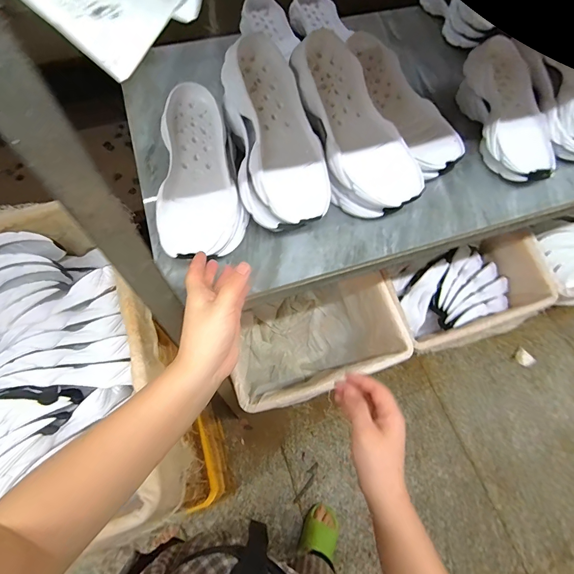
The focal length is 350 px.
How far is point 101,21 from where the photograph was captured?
172 mm

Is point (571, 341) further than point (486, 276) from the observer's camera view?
Yes

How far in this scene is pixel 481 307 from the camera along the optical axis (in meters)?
1.056

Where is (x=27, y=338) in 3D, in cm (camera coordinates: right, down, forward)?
(-50.3, 9.9, 68.7)

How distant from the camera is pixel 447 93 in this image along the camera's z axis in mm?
687

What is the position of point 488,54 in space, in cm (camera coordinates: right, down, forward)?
(34.1, -39.2, 60.0)

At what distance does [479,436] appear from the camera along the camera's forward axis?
127.5cm

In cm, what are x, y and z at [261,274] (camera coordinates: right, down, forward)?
(-3.6, -1.8, 50.6)

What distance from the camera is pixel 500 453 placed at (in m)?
1.243

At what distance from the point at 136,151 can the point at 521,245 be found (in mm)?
1053

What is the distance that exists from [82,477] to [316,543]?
1.092m

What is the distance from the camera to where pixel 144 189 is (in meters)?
0.586

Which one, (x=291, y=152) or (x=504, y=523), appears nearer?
(x=291, y=152)

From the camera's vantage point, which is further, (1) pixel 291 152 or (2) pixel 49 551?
(1) pixel 291 152

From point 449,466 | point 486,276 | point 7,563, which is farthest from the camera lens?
point 449,466

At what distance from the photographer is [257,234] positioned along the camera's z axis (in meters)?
0.532

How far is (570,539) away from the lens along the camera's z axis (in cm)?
112.9

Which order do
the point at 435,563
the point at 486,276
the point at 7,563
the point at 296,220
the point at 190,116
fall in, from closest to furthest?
the point at 7,563, the point at 435,563, the point at 296,220, the point at 190,116, the point at 486,276

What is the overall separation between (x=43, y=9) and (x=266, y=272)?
14.56 inches

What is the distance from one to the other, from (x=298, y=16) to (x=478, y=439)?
1406 millimetres

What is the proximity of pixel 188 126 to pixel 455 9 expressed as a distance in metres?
0.651

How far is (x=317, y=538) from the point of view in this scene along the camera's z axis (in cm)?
112.9

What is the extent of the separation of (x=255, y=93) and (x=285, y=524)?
1.233 m
